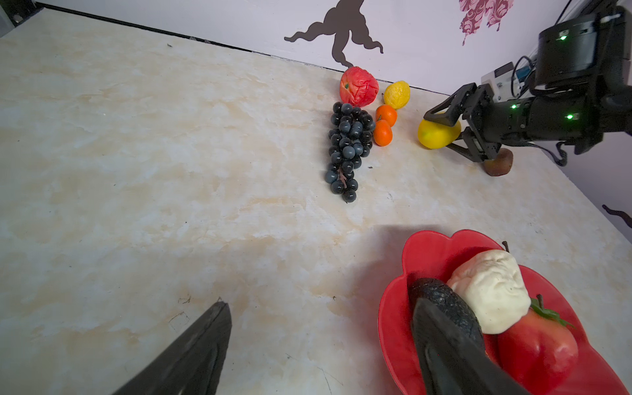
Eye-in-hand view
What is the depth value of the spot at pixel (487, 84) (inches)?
13.5in

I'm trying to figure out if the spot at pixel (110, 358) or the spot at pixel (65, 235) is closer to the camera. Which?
the spot at pixel (110, 358)

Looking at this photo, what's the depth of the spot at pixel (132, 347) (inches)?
6.8in

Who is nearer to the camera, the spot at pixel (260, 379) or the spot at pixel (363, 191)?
the spot at pixel (260, 379)

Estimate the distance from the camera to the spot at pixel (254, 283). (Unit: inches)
8.7in

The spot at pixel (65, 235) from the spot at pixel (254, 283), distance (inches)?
6.9in

